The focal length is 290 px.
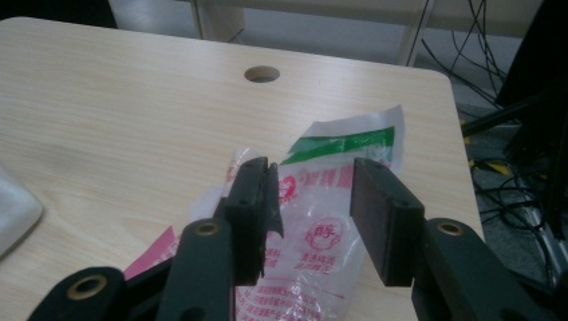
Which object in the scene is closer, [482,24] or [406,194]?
[406,194]

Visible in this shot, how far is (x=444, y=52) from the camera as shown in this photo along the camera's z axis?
187.1 cm

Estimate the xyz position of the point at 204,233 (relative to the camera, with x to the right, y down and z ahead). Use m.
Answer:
(-0.018, 0.017, 0.067)

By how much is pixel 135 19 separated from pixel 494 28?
2457 mm

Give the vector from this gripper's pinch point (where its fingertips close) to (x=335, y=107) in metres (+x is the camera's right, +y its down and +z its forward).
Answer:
(0.054, -0.070, 0.238)

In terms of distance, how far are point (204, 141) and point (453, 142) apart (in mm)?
262

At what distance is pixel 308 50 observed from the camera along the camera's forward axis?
80.91 inches

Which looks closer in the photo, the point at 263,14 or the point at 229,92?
the point at 229,92

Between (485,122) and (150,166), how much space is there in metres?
1.379

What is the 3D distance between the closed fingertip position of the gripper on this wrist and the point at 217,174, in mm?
173

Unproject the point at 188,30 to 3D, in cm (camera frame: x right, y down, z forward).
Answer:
(-71.8, -98.5, 218.6)

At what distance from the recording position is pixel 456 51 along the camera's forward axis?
186.7cm

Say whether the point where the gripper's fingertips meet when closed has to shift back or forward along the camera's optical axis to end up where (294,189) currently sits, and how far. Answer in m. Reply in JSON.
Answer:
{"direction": "forward", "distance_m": 0.078}

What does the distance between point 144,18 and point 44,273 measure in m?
2.686

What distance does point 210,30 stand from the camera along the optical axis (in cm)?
185.6

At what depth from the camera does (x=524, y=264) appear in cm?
99.3

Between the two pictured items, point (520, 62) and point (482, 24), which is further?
point (482, 24)

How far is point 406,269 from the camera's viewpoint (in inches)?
2.90

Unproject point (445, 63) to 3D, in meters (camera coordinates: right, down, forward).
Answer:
(1.026, -0.616, 1.834)

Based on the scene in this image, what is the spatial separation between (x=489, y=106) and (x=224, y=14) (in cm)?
173.2

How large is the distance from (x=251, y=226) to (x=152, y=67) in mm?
427

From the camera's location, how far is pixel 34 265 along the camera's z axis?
206 millimetres

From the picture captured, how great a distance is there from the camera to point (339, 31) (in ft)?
7.540

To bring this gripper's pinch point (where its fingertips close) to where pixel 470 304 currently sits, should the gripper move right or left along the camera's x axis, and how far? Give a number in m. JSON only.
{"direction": "right", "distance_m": 0.022}

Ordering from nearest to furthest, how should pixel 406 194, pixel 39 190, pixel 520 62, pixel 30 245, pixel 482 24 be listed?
pixel 406 194 → pixel 30 245 → pixel 39 190 → pixel 520 62 → pixel 482 24

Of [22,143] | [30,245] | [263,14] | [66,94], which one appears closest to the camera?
[30,245]

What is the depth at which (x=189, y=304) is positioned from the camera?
48mm
